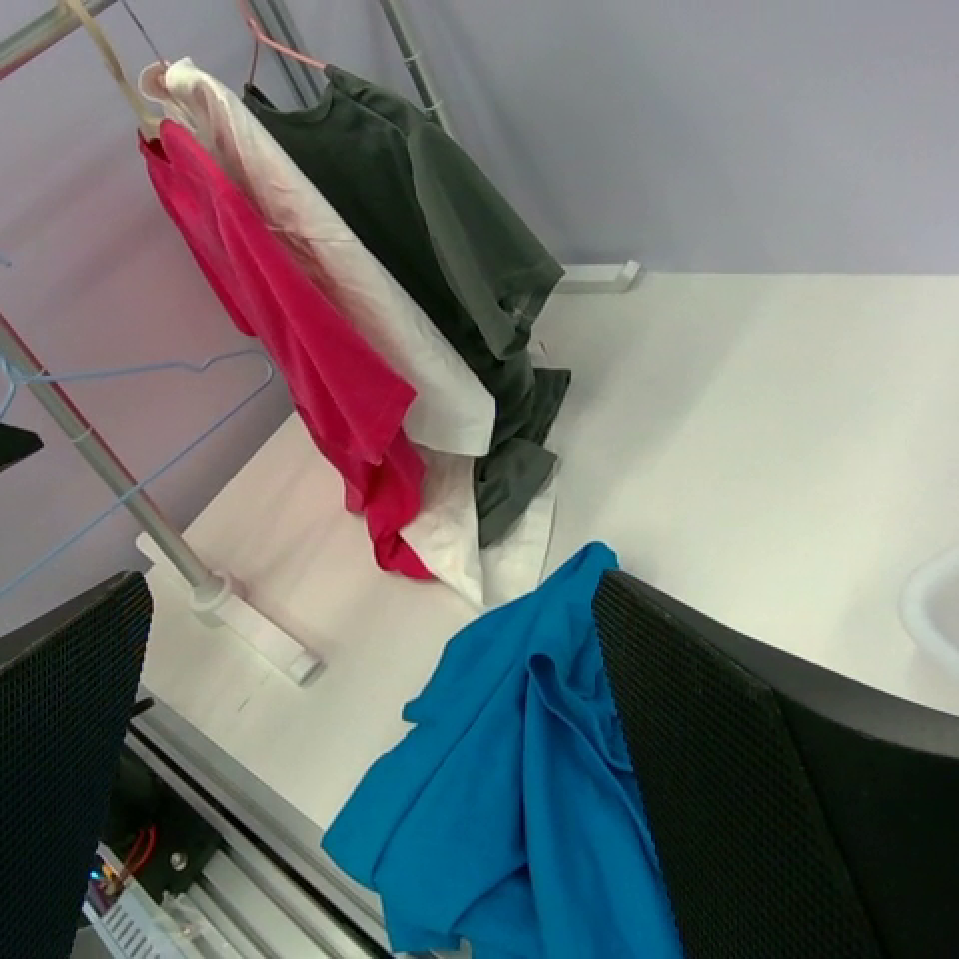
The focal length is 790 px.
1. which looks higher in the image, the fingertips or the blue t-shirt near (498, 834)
The fingertips are higher in the image.
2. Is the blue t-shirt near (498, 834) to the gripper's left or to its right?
My answer: right.
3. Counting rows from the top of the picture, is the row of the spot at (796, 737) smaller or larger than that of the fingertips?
The row number is larger for the spot at (796, 737).
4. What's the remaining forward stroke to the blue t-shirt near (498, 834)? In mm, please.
Close to 69 millimeters.
